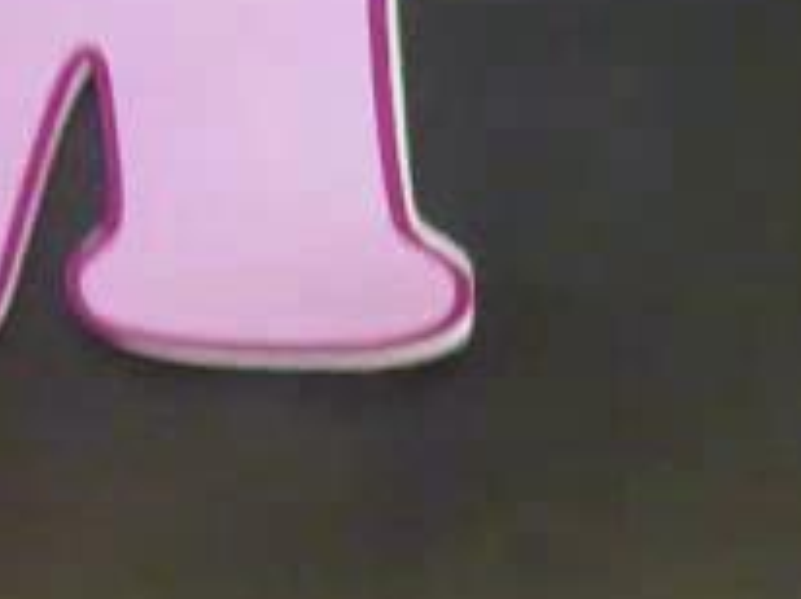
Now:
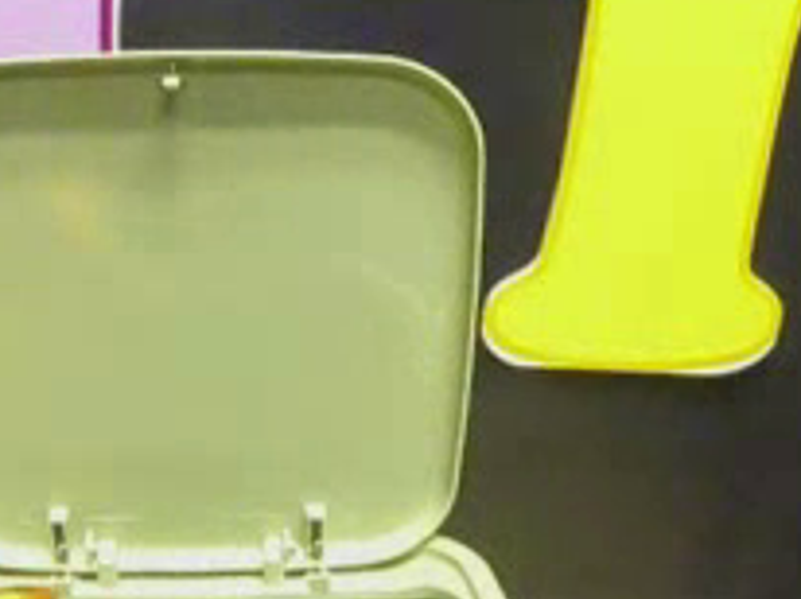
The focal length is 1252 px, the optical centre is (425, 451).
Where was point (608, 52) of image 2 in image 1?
out of view
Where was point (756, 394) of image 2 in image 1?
out of view
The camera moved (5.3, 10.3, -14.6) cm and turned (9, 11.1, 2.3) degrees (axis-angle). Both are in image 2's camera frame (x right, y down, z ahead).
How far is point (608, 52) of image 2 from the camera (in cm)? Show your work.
Match in image 1: out of view, so can't triangulate
Estimated depth ≈ 55.5 cm
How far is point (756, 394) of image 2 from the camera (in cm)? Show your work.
Match in image 1: out of view, so can't triangulate
Estimated depth ≈ 66.5 cm
